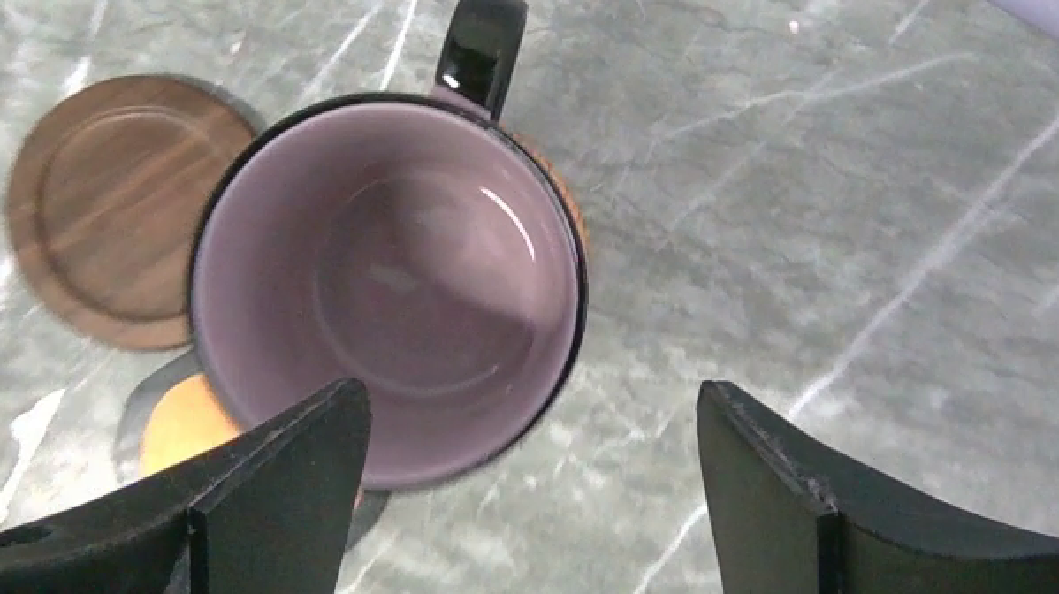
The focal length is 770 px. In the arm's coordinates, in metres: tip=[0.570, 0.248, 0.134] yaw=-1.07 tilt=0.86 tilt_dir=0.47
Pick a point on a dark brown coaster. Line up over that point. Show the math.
Dark brown coaster: pixel (128, 152)
Going straight down, the gripper lands at: (533, 381)
Error right in the image ≈ -0.134 m
Error up in the image ≈ 0.066 m
Image right, in the arm's axes = (cos(yaw), sin(yaw)) = (cos(-1.07), sin(-1.07)) = (0.480, -0.877)
Image up, in the arm's axes = (-sin(yaw), cos(yaw)) = (0.877, 0.480)
Move = error right × image right + error up × image up = -0.134 × (0.480, -0.877) + 0.066 × (0.877, 0.480) = (-0.006, 0.149) m
Target = tip + move = (0.570, 0.248) + (-0.006, 0.149) = (0.564, 0.397) m
Distance to move = √((-0.006)² + 0.149²) = 0.149 m
Lined up before moving (within 0.02 m)? 0.149 ≥ 0.02, so no
